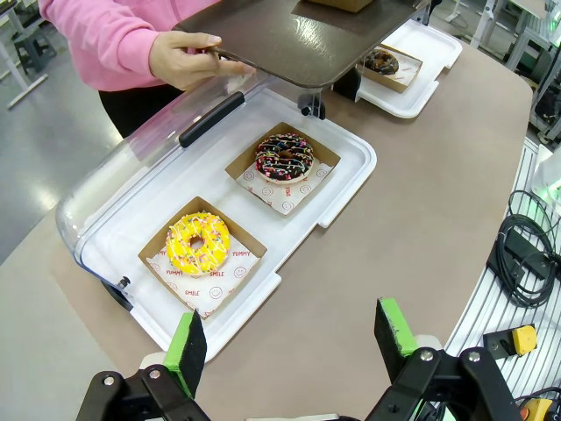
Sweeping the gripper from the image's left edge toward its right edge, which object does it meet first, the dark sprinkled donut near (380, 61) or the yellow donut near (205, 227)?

The yellow donut

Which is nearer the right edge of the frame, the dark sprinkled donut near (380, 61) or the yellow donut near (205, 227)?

The dark sprinkled donut

